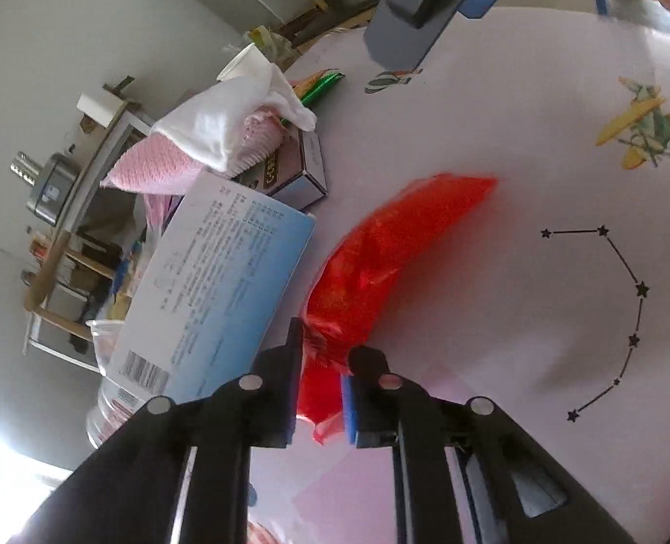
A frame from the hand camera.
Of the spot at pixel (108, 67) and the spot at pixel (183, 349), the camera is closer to the spot at pixel (183, 349).
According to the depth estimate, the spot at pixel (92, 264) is 776 millimetres from the camera.
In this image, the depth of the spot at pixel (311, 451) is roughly 131 millimetres.
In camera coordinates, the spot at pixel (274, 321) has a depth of 184 millimetres.
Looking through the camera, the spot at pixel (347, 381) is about 87 millimetres away.
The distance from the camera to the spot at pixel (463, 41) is 195 millimetres.
